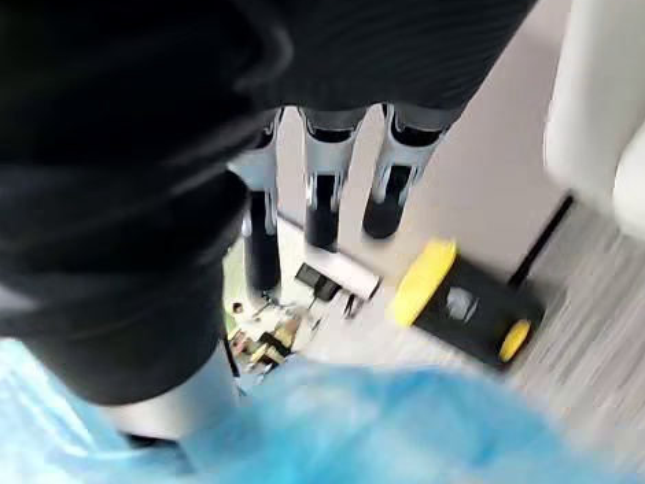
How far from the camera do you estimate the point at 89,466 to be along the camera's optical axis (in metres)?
0.132

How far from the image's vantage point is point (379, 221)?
144mm

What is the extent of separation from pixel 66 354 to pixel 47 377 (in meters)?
0.090

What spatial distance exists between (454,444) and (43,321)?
0.439ft

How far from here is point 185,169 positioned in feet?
0.164

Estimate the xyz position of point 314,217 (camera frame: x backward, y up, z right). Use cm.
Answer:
(-14.2, 0.8, -0.3)

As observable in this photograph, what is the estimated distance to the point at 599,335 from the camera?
41.35 inches

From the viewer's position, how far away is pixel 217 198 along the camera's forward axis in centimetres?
6.1

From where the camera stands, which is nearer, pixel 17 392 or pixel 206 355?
pixel 206 355

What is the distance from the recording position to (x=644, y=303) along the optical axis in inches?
38.87

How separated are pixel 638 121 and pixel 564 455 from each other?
2.969ft

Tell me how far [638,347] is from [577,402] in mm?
185

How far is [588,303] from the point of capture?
1145 mm

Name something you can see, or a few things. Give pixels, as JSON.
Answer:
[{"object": "bag", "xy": [390, 464]}]

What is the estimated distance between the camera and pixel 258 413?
0.464 feet

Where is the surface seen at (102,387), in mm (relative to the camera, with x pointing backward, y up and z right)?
(-79, -29, -44)

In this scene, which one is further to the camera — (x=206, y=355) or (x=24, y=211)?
(x=206, y=355)

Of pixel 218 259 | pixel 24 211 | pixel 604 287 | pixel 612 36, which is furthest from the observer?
pixel 604 287
